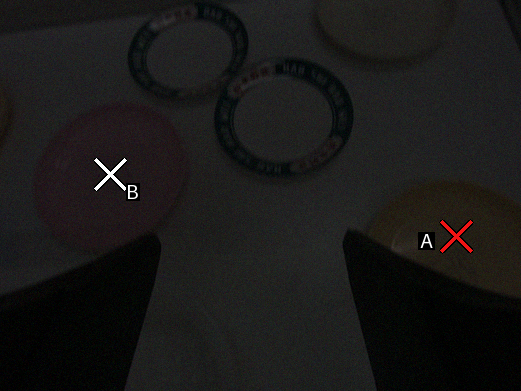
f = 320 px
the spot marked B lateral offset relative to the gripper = left by 193 millimeters
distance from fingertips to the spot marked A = 309 millimeters
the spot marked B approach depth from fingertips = 213 millimeters
